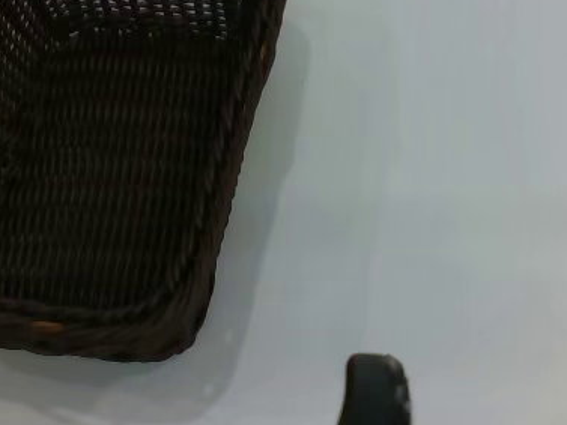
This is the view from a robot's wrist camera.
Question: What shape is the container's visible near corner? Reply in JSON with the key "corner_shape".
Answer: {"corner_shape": "rounded"}

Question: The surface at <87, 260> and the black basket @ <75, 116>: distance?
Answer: About 11.1 cm, straight-line.

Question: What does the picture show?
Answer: A dark woven basket sits on a plain white surface, with a blurry dark object, probably part of the gripper, at the bottom edge.

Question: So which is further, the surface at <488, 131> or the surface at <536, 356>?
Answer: That's the surface at <488, 131>.

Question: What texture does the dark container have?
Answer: It has a woven, wicker-like texture.

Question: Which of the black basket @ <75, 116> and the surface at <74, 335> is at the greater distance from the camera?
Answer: Farther: the black basket @ <75, 116>

